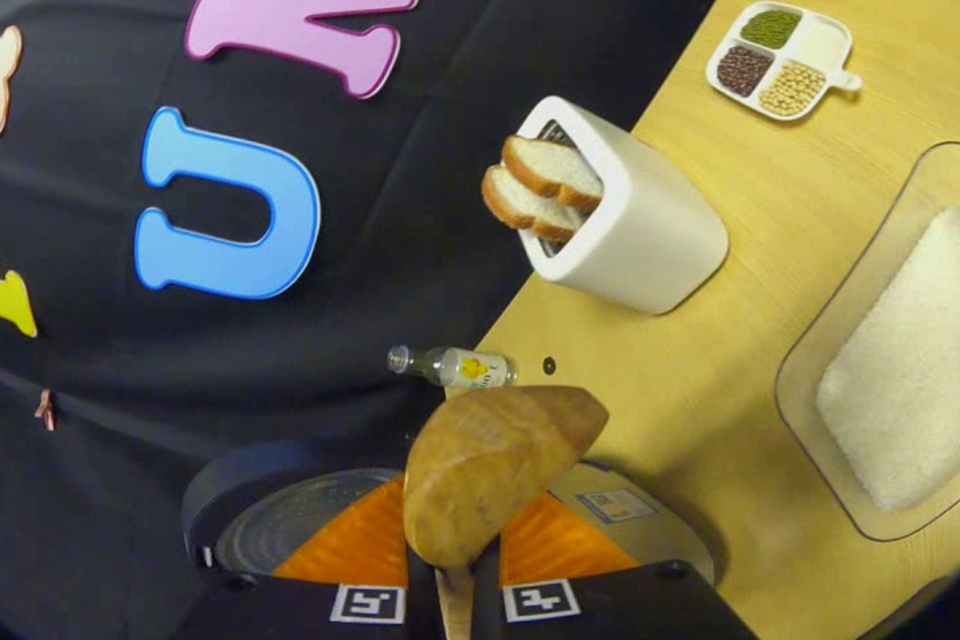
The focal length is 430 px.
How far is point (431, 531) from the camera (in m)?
0.082
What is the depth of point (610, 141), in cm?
33.2
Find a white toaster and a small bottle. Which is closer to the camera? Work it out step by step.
White toaster: at (647, 228), depth: about 29.6 cm
Small bottle: at (457, 368), depth: about 57.1 cm
Comparison: 29.6 < 57.1
Closer to the camera: white toaster
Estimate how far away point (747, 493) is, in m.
0.248
